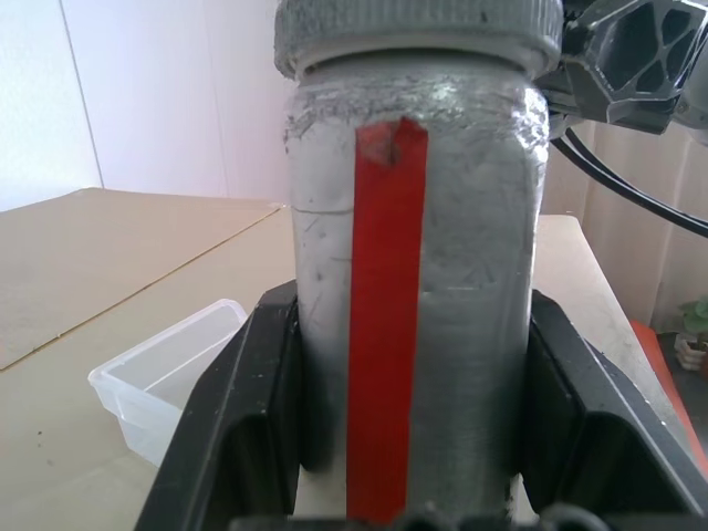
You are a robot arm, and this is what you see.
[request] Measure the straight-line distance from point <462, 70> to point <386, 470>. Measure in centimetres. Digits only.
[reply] 5.9
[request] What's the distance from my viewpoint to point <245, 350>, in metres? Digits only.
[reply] 0.067
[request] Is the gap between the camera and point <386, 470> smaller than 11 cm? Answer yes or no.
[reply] yes
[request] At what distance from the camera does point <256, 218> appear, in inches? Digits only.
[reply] 23.6
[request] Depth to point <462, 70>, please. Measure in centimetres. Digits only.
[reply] 5.8
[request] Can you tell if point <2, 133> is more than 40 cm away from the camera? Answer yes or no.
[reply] yes
